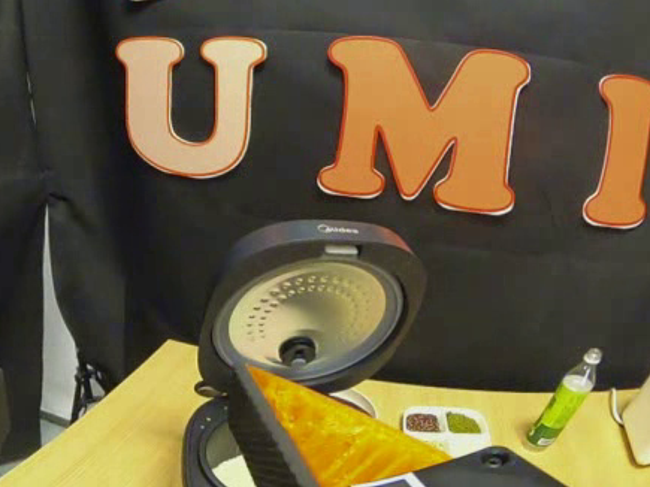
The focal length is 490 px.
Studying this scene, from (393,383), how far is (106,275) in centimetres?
76.5

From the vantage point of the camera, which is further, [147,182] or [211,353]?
[147,182]

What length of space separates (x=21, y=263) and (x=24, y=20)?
68.5cm

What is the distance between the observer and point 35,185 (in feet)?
3.108

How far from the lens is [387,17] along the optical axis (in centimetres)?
78.2

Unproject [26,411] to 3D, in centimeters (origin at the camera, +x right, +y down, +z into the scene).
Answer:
(-76.1, 57.8, 107.3)

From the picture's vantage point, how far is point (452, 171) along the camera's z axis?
2.801ft

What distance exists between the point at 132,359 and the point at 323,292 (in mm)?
972

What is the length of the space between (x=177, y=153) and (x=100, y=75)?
0.294m

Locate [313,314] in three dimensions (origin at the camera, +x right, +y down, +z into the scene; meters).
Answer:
(-0.009, 0.086, 0.517)

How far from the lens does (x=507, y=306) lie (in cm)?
92.1

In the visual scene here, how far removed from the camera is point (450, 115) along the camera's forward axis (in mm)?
821

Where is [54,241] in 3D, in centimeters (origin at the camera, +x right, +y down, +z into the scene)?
(-66.0, 0.6, 103.8)

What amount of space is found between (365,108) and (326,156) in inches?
4.85

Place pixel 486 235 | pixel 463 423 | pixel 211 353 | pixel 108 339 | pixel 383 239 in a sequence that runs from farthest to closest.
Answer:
pixel 108 339
pixel 486 235
pixel 463 423
pixel 211 353
pixel 383 239

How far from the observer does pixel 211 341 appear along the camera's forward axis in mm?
490

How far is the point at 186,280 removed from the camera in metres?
1.046

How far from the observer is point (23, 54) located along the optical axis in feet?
2.818

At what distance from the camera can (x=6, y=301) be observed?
0.912 meters

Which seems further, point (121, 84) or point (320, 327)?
point (121, 84)

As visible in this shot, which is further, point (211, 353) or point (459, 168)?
point (459, 168)

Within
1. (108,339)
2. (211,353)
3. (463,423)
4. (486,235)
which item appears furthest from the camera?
(108,339)

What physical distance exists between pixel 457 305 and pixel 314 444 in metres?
0.865
